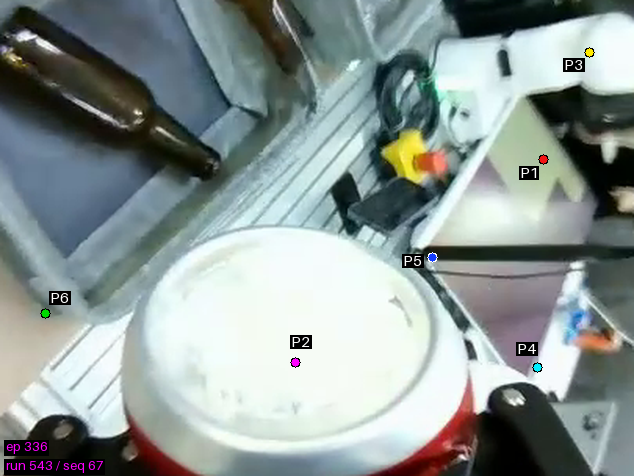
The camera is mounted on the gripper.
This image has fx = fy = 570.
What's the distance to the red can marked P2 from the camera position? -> 9.1cm
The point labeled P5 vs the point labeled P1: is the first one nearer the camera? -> Yes
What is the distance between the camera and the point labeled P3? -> 83.0cm
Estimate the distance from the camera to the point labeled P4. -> 114.5cm
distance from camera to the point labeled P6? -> 36.3cm
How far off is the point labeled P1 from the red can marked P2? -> 128.3cm
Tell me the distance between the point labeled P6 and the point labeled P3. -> 87.0cm
